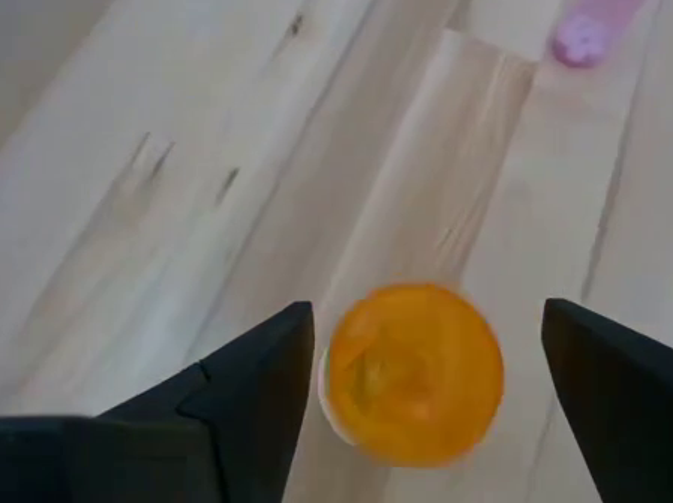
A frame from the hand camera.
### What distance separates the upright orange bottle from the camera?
108 millimetres

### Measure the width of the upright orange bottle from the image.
41 millimetres

